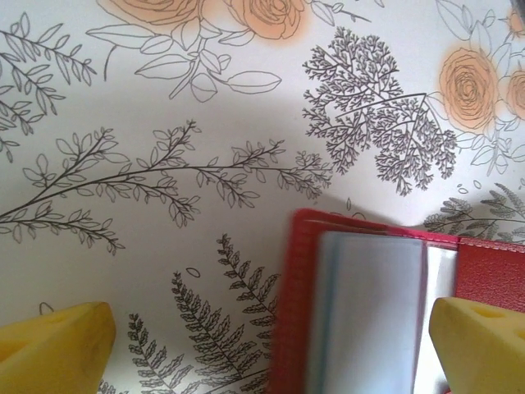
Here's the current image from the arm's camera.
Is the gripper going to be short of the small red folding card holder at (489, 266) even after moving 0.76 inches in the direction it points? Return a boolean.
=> true
